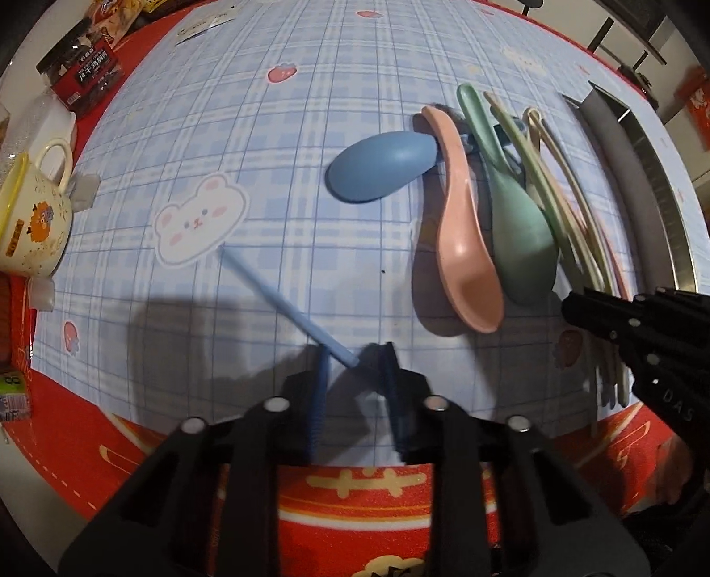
[INFO] the point at (x=130, y=241) z-depth: 16.1 cm
[INFO] est. distance the point at (x=188, y=398) to the point at (x=300, y=137): 19.5 cm
[INFO] camera-to-point at (x=188, y=398) distance: 14.2 cm
[INFO] straight-line distance the point at (x=130, y=241) to the point at (x=352, y=128): 19.4 cm
[INFO] depth to the point at (x=500, y=264): 14.8 cm
[INFO] 3D distance between the point at (x=451, y=248) and the point at (x=500, y=264): 3.6 cm
[INFO] nearer the camera, the point at (x=300, y=137) or the point at (x=451, y=248): the point at (x=451, y=248)
[INFO] camera range to the point at (x=352, y=128): 17.9 cm
